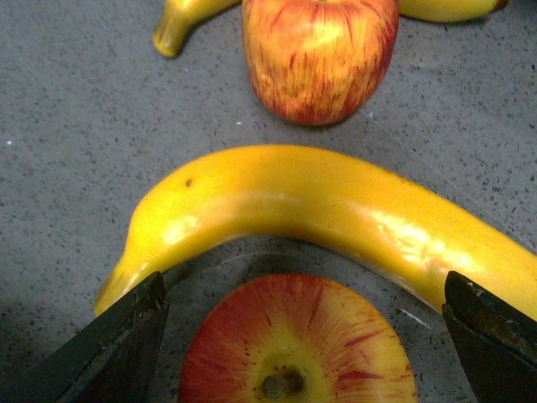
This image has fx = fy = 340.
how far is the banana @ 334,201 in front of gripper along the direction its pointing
35 millimeters
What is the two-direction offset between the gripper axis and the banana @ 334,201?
Right: 16 millimeters, up: 7 millimeters
